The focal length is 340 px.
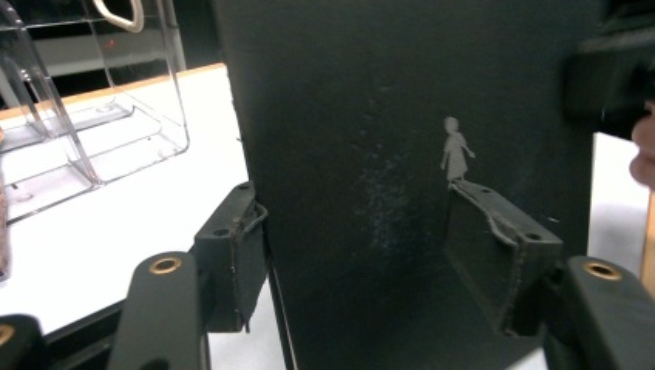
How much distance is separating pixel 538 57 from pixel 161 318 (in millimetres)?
140

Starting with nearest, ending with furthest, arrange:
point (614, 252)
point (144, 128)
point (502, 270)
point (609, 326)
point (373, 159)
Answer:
1. point (609, 326)
2. point (502, 270)
3. point (373, 159)
4. point (614, 252)
5. point (144, 128)

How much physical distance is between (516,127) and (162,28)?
24.8 cm

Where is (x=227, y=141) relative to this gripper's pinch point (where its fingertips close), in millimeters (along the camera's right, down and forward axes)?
(-107, -51, 211)

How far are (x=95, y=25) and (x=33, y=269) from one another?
0.786 feet

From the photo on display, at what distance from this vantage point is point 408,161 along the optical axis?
0.10m

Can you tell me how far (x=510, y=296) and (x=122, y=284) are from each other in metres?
0.20

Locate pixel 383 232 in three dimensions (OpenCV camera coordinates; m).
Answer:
(0.016, 0.014, 0.099)

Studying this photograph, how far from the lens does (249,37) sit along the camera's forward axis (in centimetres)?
7.8

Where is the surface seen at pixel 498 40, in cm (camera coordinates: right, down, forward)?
(5.2, -4.4, 10.2)

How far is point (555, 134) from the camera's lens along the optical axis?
13.9 centimetres

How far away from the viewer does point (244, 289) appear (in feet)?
0.24

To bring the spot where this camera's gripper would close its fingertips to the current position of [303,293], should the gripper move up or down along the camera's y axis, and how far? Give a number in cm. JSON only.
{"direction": "down", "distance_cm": 2.3}

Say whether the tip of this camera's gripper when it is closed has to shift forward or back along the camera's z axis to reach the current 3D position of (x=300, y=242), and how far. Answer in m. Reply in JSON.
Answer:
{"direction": "back", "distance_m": 0.022}

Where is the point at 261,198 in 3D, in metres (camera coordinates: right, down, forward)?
(-0.017, 0.003, 0.086)

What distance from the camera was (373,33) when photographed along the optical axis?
88 mm

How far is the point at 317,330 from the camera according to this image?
97mm

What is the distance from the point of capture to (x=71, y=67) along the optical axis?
4.942 ft

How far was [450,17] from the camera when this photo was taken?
0.310ft

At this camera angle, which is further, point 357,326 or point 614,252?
point 614,252

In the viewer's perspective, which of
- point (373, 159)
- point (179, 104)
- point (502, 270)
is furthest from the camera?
point (179, 104)

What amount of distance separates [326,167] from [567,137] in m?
0.12

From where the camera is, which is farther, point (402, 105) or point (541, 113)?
point (541, 113)

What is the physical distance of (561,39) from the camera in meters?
0.13

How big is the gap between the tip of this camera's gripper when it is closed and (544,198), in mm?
81

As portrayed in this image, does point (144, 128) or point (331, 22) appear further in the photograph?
point (144, 128)

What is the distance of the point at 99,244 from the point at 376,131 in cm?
20.5
